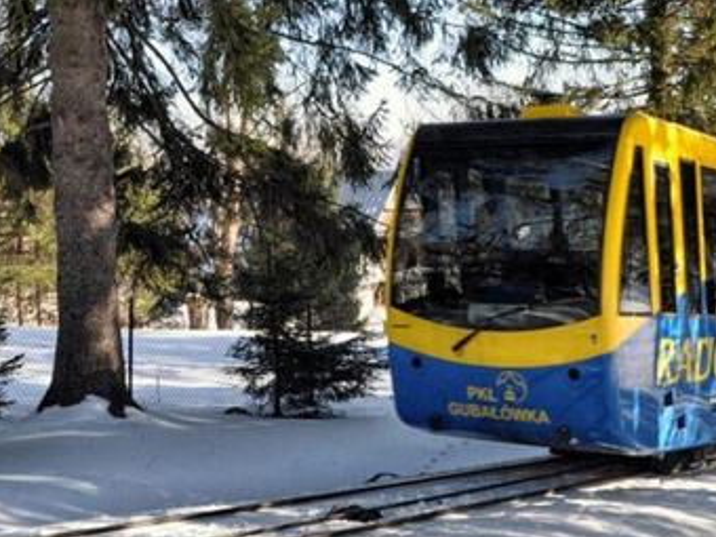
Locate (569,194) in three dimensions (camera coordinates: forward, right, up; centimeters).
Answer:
(1139, 186, 65)

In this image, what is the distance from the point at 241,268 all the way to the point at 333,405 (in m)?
4.68

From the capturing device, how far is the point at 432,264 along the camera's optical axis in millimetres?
12042

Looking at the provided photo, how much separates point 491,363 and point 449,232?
1.26 m

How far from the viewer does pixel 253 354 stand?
19366 millimetres

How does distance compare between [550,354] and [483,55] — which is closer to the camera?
[550,354]

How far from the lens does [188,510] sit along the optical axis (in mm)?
10873

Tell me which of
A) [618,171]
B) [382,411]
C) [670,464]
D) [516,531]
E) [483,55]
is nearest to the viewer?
[516,531]

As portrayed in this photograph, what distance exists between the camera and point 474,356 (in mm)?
11694

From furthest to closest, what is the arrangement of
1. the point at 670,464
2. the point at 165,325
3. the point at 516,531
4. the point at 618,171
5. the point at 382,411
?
1. the point at 165,325
2. the point at 382,411
3. the point at 670,464
4. the point at 618,171
5. the point at 516,531

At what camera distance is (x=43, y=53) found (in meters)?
18.0

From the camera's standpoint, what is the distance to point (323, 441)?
15927 mm

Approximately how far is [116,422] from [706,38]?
787 cm

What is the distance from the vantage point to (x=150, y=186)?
18673mm

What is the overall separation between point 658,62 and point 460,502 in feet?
25.1

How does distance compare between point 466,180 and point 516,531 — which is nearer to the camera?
point 516,531

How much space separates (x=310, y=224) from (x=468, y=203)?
19.5ft

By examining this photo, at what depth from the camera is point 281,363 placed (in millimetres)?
19219

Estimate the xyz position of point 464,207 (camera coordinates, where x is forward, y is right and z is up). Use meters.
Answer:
(11.89, 0.97, 0.56)

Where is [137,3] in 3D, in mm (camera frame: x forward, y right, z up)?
(17246, -2855, 3468)

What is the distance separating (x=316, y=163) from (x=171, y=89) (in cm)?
226

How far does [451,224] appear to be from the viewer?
1194 cm

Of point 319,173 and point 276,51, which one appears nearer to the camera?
point 276,51
